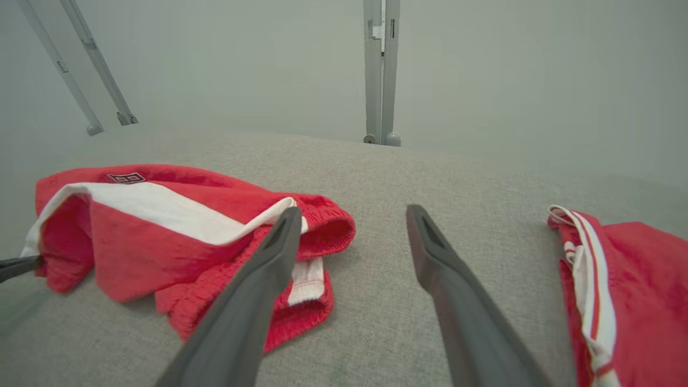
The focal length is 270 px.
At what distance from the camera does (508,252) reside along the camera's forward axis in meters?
0.224

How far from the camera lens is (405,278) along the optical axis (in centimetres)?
20.9

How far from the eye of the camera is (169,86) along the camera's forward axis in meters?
0.881

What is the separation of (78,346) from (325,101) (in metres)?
0.655

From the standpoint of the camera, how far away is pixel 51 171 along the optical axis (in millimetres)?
404

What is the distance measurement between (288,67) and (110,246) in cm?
62.8

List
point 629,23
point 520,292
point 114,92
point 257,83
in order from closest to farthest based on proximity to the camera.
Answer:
point 520,292
point 629,23
point 257,83
point 114,92

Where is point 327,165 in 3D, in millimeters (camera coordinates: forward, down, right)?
(353, -35, -22)

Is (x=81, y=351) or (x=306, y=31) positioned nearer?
(x=81, y=351)

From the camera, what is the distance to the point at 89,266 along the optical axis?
0.743 ft

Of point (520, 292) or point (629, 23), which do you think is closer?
point (520, 292)

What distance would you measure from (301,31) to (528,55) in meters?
0.491

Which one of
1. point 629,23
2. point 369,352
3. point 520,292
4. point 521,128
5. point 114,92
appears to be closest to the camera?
point 369,352

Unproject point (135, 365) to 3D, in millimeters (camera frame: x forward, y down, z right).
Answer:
(173, 118, -142)

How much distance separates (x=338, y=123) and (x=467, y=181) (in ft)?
1.606

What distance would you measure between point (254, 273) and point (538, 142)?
0.708 m

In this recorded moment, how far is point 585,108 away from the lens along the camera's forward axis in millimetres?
522

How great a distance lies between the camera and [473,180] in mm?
315

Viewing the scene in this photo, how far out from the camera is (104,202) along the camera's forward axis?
0.595 feet

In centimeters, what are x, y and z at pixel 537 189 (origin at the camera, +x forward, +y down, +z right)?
(29.8, -0.3, 21.8)

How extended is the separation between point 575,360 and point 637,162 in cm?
63.7

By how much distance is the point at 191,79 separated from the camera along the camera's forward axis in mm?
833

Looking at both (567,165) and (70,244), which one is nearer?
(70,244)
